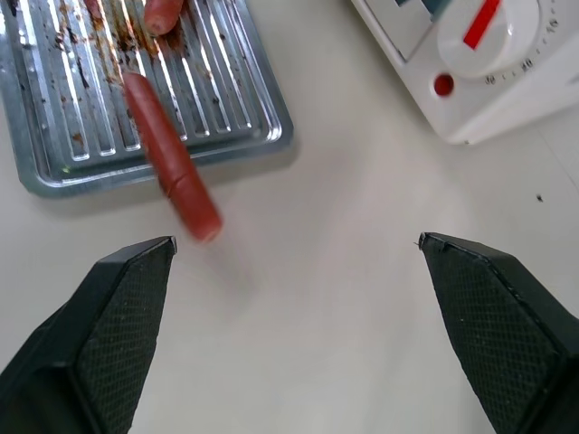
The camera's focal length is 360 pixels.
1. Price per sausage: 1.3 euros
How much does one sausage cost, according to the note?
One sausage costs 1.3 euros.
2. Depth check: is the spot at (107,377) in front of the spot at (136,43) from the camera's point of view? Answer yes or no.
Yes
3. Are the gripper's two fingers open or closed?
Open
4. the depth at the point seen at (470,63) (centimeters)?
18.7 cm
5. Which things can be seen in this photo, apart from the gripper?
Sausages, a metal tray, a white device with a dial
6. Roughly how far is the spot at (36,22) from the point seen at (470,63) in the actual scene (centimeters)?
23.2 cm
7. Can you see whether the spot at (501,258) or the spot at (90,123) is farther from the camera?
The spot at (90,123)
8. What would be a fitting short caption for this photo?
Gripper above a tray of sausages
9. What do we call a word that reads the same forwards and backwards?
A palindrome
